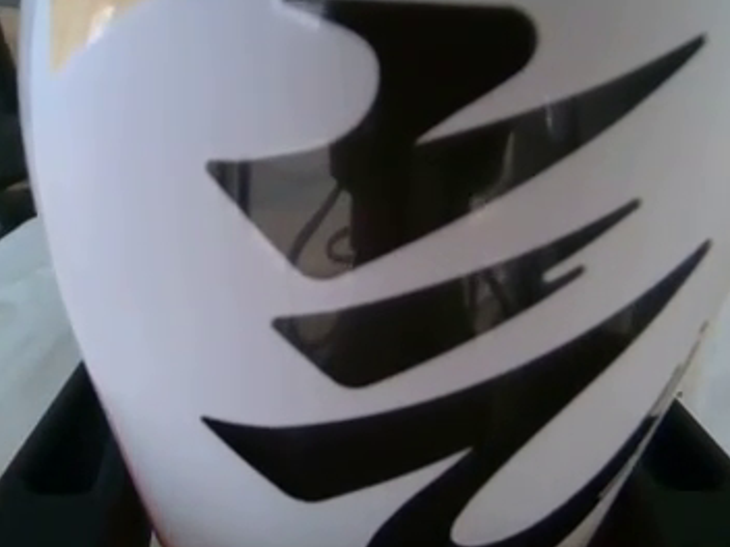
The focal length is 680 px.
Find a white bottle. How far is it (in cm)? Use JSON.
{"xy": [401, 152], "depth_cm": 5.0}
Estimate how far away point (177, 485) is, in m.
0.074
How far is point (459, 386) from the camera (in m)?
0.059
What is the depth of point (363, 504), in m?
0.067
